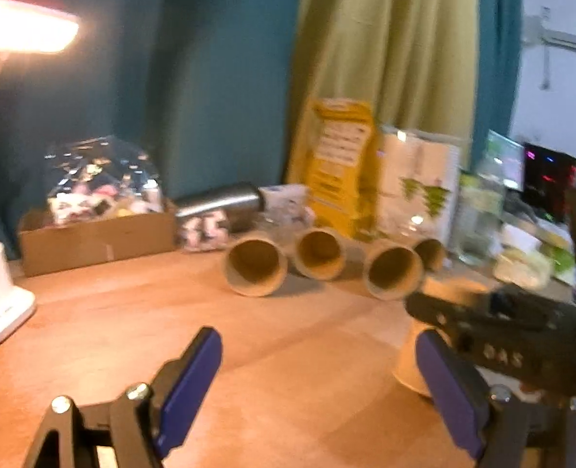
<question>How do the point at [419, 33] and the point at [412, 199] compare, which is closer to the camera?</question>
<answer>the point at [412, 199]</answer>
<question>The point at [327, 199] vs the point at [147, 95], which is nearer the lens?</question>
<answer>the point at [147, 95]</answer>
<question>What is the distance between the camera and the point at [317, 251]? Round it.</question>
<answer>41 cm</answer>
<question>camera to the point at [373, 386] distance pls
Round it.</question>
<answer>22 cm</answer>
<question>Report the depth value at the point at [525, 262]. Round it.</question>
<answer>38 cm</answer>
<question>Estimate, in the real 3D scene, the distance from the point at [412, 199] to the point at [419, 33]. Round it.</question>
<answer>55 cm</answer>
